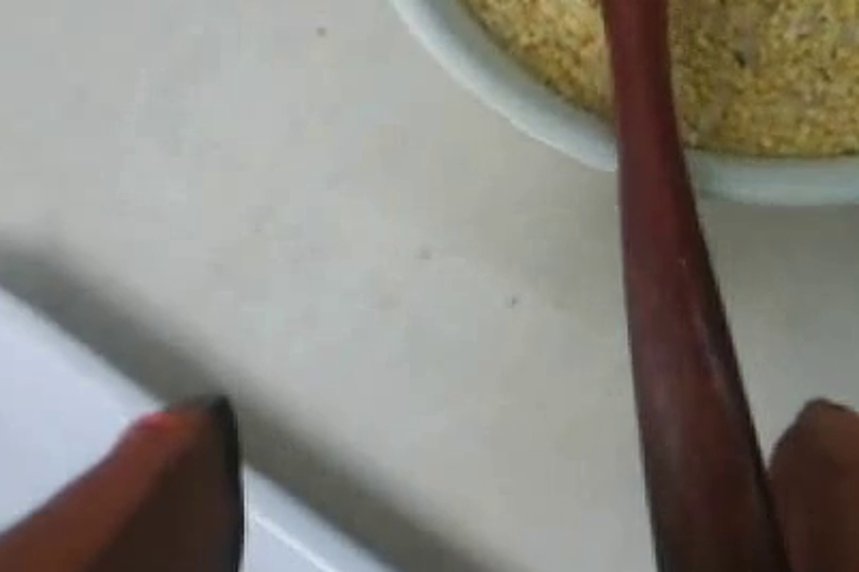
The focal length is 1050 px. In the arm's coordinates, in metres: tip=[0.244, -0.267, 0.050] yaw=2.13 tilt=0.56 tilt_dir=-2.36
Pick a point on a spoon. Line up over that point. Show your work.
Spoon: at (673, 307)
Where the gripper would land: (565, 447)
Error right in the picture: about 0.017 m
Error up in the picture: about 0.018 m
Picture right, in the arm's axes = (cos(yaw), sin(yaw)) = (cos(2.13), sin(2.13)) = (-0.531, 0.848)
Picture up, in the arm's axes = (-sin(yaw), cos(yaw)) = (-0.848, -0.531)
Move = error right * picture right + error up * picture up = 0.017 * (-0.531, 0.848) + 0.018 * (-0.848, -0.531) = (-0.024, 0.005) m
New position = tip + move = (0.244, -0.267) + (-0.024, 0.005) = (0.220, -0.262) m
Distance to move = sqrt((-0.024)^2 + 0.005^2) = 0.025 m
Already lined up (within 0.02 m)? 0.025 >= 0.02, so no
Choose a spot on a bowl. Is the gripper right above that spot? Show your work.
Bowl: at (472, 48)
Where the gripper would land: (565, 447)
Error right in the picture: about -0.008 m
Error up in the picture: about 0.053 m
Picture right, in the arm's axes = (cos(yaw), sin(yaw)) = (cos(2.13), sin(2.13)) = (-0.531, 0.848)
Picture up, in the arm's axes = (-sin(yaw), cos(yaw)) = (-0.848, -0.531)
Move = error right * picture right + error up * picture up = -0.008 * (-0.531, 0.848) + 0.053 * (-0.848, -0.531) = (-0.041, -0.035) m
New position = tip + move = (0.244, -0.267) + (-0.041, -0.035) = (0.203, -0.302) m
Distance to move = sqrt((-0.041)^2 + (-0.035)^2) = 0.054 m
Lined up (within 0.02 m)? 0.054 >= 0.02, so no
